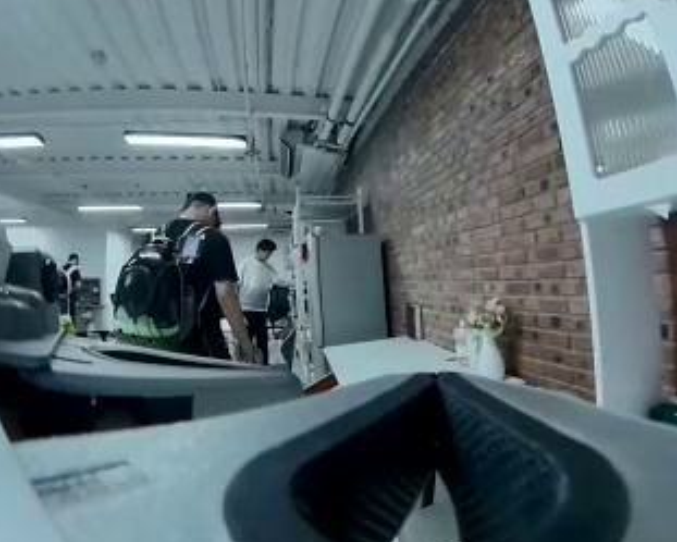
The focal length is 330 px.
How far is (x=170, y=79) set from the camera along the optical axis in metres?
2.663

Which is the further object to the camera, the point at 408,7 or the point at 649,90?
the point at 408,7

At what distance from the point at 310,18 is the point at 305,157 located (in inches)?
77.20

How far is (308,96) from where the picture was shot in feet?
9.959

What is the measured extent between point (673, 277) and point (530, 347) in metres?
0.641

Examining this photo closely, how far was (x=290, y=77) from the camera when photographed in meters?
2.695

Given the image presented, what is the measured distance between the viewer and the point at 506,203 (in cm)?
115.9

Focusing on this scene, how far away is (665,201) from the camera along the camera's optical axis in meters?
0.327

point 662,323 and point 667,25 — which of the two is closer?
point 667,25

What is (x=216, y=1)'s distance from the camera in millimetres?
1747

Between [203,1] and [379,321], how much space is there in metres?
2.639

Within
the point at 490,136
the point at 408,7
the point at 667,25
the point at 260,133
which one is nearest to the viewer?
the point at 667,25

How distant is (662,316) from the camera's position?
571mm

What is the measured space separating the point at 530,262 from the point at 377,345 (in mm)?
1310

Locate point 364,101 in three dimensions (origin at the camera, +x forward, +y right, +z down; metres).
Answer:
(2.343, 0.156, -1.309)

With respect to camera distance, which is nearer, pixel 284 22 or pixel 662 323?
pixel 662 323

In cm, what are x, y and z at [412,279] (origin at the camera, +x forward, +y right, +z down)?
(222.8, 49.9, 6.8)

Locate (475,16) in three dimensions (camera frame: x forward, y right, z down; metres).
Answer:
(1.164, 0.593, -1.204)

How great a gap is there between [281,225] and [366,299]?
3.194m

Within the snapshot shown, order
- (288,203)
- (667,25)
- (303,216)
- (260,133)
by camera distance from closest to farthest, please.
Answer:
1. (667,25)
2. (303,216)
3. (260,133)
4. (288,203)

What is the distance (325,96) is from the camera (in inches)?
119.47

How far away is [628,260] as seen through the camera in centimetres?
51.2

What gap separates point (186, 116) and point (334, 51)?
185.5 cm
